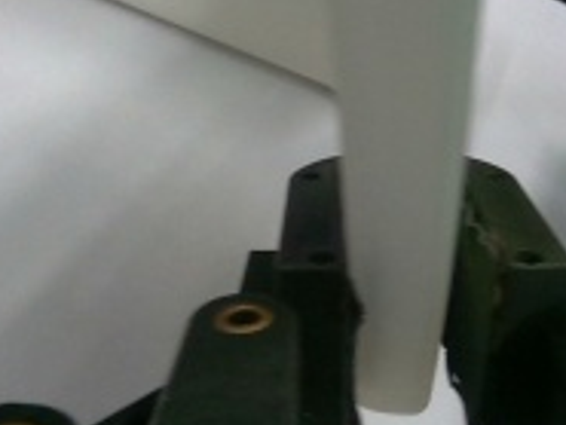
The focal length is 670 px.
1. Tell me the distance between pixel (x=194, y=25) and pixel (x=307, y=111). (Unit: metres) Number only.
0.072
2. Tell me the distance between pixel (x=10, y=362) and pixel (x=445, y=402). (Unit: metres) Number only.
0.138
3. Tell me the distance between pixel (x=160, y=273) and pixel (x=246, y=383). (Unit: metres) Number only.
0.176
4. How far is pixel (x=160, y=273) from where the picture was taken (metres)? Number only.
0.235
